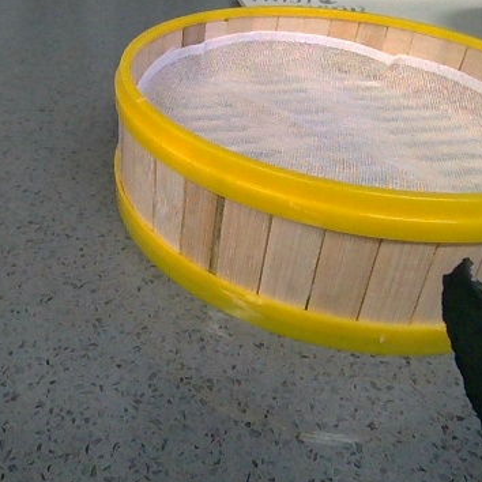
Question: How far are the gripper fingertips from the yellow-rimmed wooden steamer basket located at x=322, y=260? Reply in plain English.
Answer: The gap from the gripper tips to the yellow-rimmed wooden steamer basket located at x=322, y=260 is around 9.1 cm.

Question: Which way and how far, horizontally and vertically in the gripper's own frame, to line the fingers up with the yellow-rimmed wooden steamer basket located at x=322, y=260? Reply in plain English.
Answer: The in-plane displacement from the gripper axis to the yellow-rimmed wooden steamer basket located at x=322, y=260 amounts to 4.4 cm right and 4.5 cm down.

